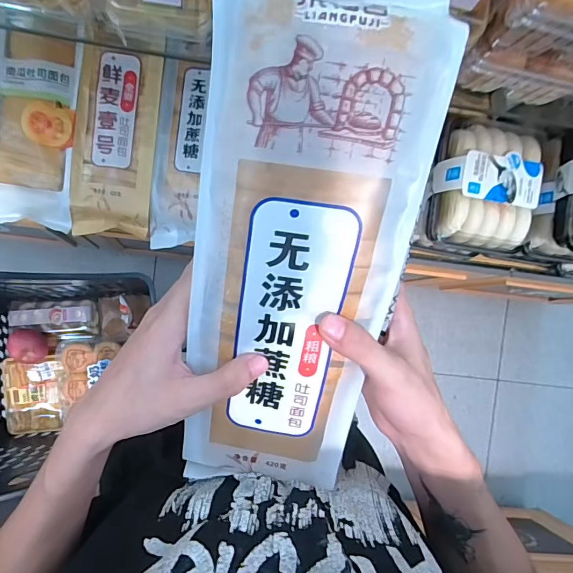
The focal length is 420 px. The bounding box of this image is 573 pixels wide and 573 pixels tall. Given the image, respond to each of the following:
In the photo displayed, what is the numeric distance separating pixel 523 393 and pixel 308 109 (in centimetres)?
153.8

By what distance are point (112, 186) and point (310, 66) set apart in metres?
0.480

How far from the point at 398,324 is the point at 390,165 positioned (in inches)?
4.09

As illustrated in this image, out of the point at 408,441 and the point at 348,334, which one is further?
the point at 408,441

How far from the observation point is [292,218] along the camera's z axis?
8.77 inches

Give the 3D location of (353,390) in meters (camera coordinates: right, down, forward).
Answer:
(0.041, 0.067, 0.270)

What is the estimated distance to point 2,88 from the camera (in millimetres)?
588

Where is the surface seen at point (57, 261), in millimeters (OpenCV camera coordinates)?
(-724, -78, 1261)

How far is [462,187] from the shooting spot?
0.703m

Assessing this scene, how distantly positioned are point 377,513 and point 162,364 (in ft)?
0.588

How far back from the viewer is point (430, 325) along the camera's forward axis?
142.2cm

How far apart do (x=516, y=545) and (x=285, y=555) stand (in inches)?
7.96

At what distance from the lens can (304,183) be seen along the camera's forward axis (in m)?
0.226

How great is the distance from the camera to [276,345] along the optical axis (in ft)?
0.814

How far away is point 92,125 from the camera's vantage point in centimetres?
61.0

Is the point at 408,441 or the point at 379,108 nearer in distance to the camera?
the point at 379,108

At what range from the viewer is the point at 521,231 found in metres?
0.726

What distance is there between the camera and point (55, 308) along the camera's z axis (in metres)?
0.946

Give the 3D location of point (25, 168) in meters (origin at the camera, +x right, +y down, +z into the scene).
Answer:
(-0.377, -0.168, 0.585)

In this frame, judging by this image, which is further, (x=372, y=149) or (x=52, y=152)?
(x=52, y=152)

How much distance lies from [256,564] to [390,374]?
0.129 meters

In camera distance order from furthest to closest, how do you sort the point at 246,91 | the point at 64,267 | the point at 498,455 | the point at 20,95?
the point at 498,455 → the point at 64,267 → the point at 20,95 → the point at 246,91

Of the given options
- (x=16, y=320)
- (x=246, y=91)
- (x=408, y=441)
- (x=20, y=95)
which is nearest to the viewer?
(x=246, y=91)
